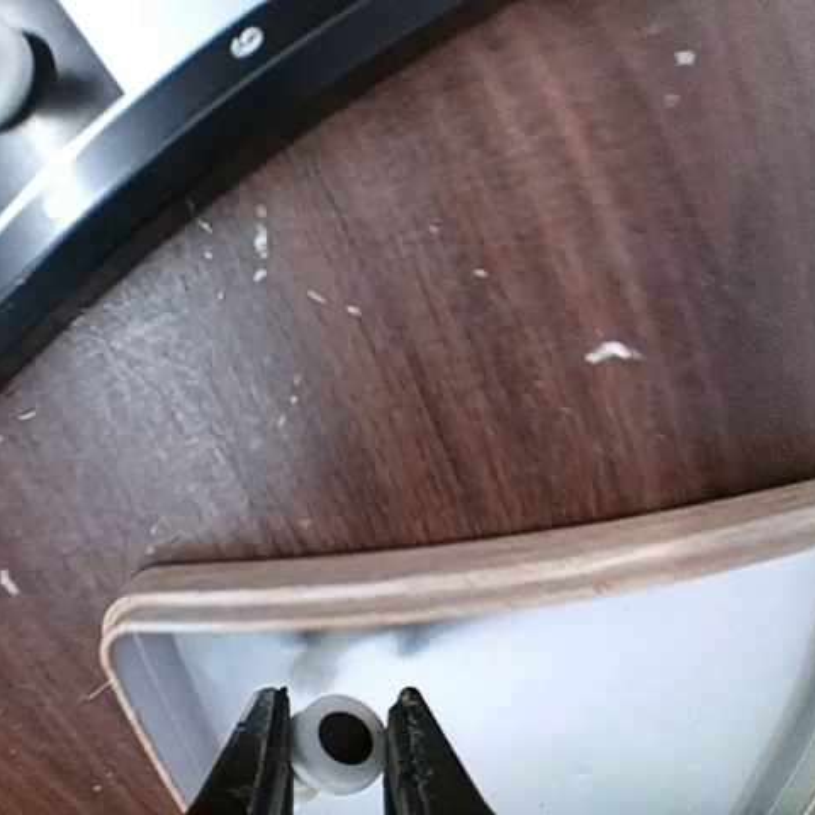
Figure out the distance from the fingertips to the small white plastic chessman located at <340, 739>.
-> 1.1 cm
